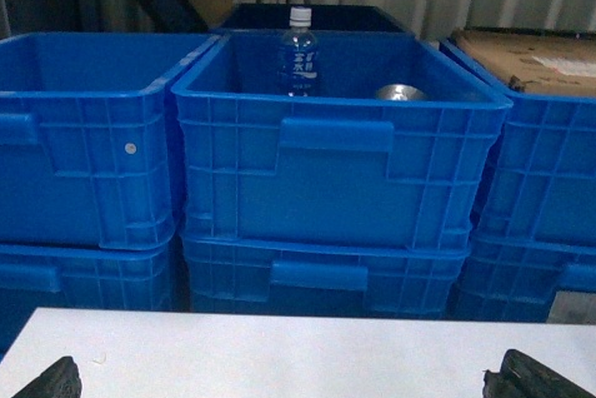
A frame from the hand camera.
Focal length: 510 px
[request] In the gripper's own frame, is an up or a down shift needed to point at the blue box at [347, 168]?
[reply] down
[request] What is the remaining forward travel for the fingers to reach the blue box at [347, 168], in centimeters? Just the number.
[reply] 39.0
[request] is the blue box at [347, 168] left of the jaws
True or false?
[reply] false
